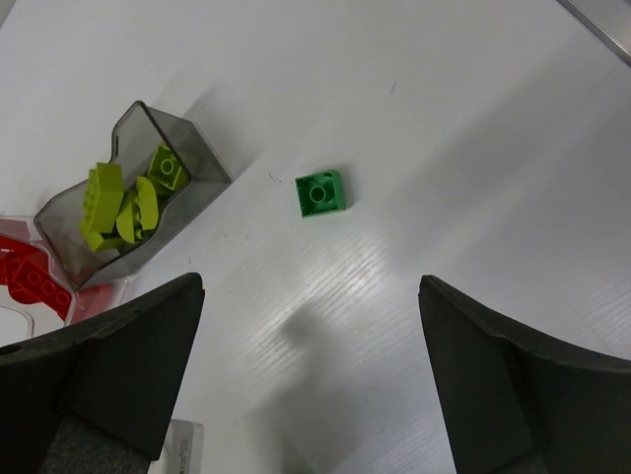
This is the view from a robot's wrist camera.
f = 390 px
[request] Numbering the items starting from the image's left edge, which gets number 1, the dark green lego seen at <320, 190> or the green brick seen at <105, 188>?
[reply] the green brick
[request] A card covers exactly one half of the image, left or right. Which half must it be if the green brick seen at <105, 188> is showing?
[reply] right
